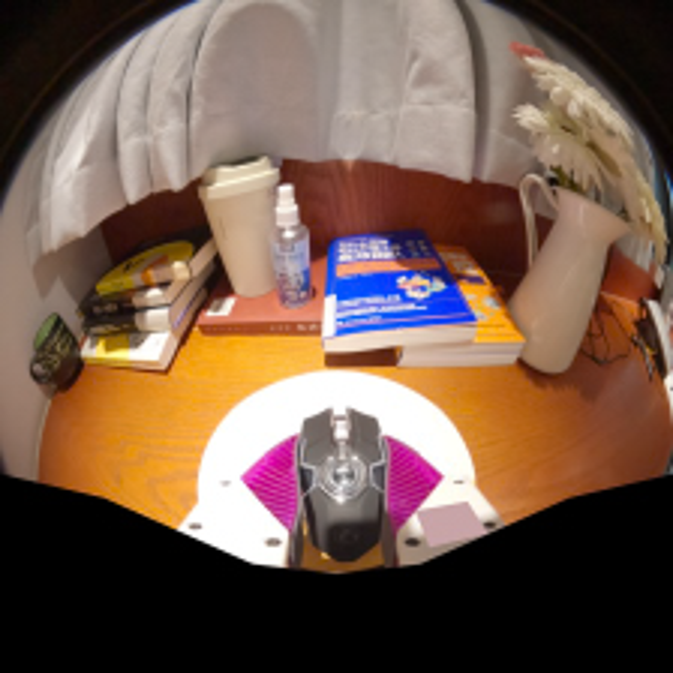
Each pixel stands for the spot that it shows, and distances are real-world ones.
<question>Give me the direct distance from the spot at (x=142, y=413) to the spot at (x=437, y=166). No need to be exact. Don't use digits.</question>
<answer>three hundred eighty-one millimetres</answer>
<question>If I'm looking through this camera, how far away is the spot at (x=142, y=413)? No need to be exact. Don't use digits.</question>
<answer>two hundred twenty-one millimetres</answer>
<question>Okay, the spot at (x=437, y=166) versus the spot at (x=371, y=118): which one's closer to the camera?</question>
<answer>the spot at (x=437, y=166)</answer>
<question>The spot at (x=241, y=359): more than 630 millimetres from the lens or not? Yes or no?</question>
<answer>no</answer>
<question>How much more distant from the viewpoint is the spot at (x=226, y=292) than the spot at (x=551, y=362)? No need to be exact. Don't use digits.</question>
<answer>ninety-four millimetres</answer>
